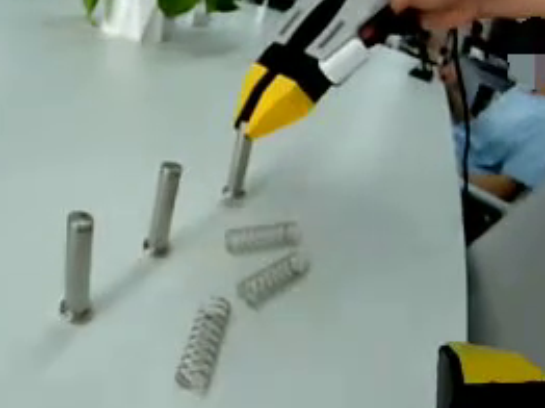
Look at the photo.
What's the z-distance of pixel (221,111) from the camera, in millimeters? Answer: 491 millimeters.
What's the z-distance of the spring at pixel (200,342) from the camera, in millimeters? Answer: 206 millimeters.
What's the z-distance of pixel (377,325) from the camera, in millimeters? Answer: 257 millimeters.
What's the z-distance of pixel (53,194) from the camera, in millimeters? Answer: 268 millimeters.
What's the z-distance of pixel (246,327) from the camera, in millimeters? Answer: 226 millimeters.
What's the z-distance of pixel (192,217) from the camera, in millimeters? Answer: 298 millimeters.
